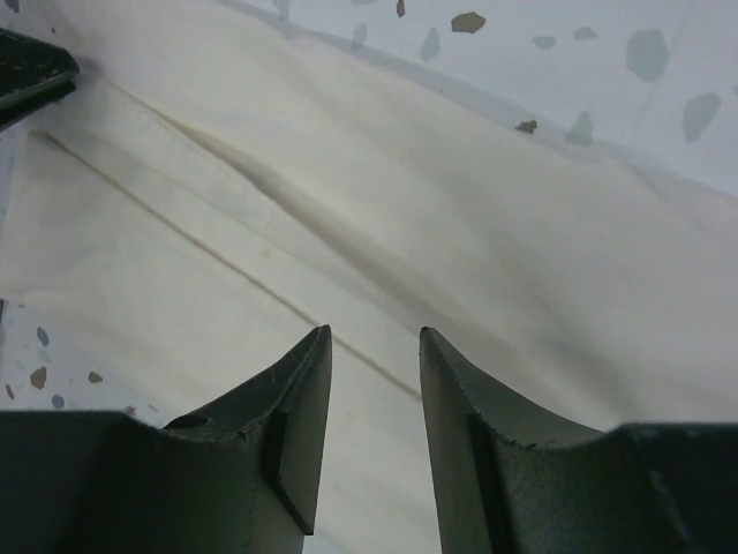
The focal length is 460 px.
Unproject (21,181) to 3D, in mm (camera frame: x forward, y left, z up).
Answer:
(319, 254, 73)

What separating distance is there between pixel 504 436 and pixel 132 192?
11.20 inches

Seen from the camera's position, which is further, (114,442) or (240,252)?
(240,252)

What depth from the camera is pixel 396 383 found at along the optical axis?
22.6 centimetres

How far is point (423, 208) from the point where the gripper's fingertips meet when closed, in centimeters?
8.0

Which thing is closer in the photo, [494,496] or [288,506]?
[494,496]

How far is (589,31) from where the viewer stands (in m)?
0.170

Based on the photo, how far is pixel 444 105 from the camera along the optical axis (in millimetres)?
193

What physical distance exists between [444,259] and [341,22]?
119 millimetres

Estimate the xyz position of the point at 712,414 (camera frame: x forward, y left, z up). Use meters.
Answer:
(0.174, -0.130, -0.051)

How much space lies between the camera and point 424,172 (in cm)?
20.3

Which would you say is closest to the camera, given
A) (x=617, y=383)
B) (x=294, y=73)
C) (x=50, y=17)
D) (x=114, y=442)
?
(x=114, y=442)

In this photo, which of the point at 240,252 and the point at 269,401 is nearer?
the point at 269,401

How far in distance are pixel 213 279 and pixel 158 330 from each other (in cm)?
6.0

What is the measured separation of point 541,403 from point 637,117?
12.2 centimetres

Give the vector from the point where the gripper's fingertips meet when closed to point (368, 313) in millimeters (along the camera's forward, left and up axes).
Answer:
(77, 4, 3)

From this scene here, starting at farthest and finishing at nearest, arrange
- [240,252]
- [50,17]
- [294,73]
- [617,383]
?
[50,17] > [240,252] > [294,73] > [617,383]

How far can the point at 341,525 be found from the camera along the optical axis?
0.832ft

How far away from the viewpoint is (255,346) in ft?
0.845

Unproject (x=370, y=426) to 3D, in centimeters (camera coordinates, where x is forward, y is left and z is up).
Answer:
(23.6, 0.4, -7.4)

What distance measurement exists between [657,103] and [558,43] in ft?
0.143

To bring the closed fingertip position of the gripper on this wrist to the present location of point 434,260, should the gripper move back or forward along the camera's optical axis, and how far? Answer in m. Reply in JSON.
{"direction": "forward", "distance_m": 0.059}

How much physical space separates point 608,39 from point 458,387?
0.153 metres

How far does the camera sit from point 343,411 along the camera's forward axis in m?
0.241

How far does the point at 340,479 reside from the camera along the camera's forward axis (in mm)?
249

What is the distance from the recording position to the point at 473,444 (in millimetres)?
66

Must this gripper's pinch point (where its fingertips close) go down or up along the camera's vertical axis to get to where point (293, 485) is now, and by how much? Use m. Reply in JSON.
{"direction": "down", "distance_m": 0.019}
